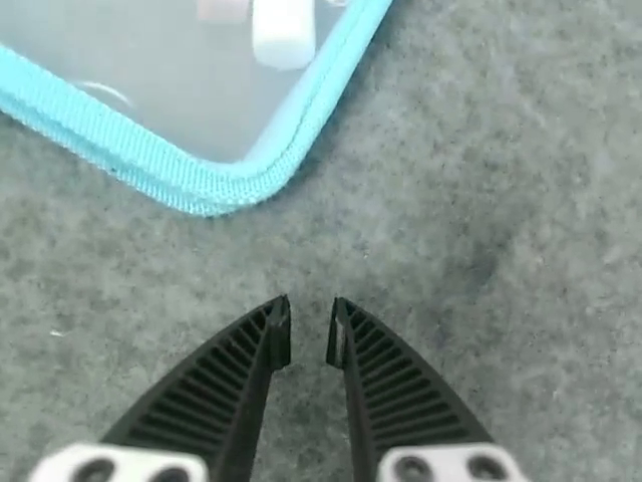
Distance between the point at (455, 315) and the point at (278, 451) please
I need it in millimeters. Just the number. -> 73
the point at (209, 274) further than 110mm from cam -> yes
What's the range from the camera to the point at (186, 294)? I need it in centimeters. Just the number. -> 14.0
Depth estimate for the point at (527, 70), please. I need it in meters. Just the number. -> 0.179
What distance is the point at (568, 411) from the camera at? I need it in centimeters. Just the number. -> 15.9
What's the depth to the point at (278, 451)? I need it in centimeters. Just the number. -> 13.8
